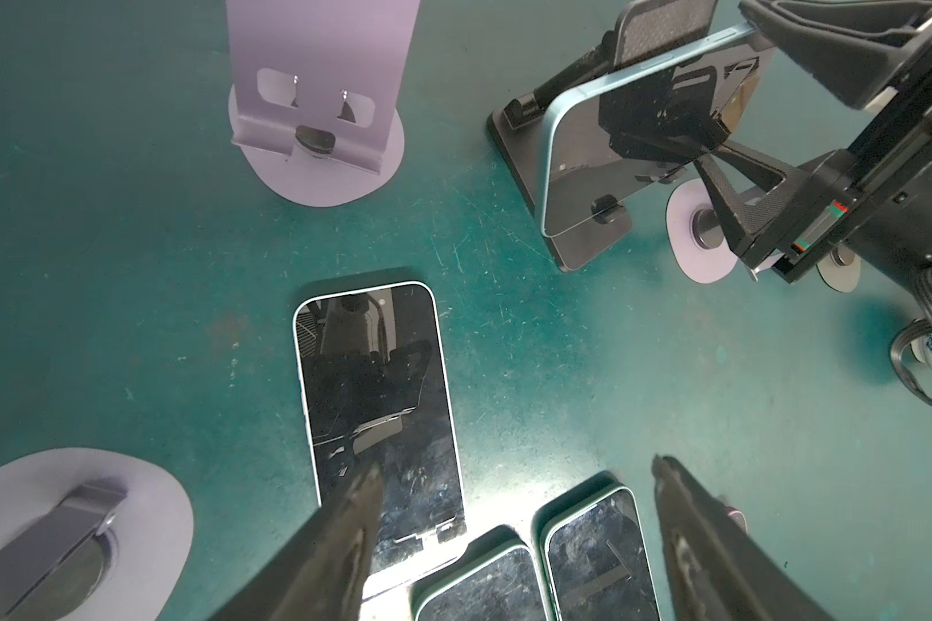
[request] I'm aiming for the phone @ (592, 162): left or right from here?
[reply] right
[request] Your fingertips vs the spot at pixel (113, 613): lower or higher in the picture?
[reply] higher
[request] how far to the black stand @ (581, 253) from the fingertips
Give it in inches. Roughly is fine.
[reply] roughly 7 inches
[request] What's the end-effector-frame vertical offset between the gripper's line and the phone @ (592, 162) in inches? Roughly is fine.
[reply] 2 inches up
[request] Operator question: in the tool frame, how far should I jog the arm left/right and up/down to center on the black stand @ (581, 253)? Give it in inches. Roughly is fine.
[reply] 2 inches right, 1 inch down
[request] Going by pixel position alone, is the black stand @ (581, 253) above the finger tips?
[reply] yes
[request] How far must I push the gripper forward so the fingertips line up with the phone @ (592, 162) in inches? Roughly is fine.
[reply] roughly 4 inches
